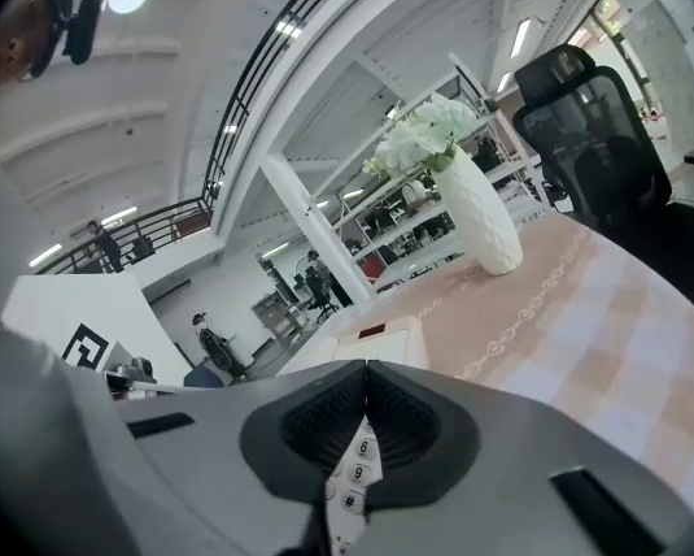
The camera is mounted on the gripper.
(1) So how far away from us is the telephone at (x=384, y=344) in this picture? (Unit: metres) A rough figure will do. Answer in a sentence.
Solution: The depth is 0.2 m.
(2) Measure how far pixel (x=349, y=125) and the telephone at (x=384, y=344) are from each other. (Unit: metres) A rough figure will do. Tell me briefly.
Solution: Straight line: 3.7 m.
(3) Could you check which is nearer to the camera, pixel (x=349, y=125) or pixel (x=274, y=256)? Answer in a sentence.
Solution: The nearer one is pixel (x=349, y=125).
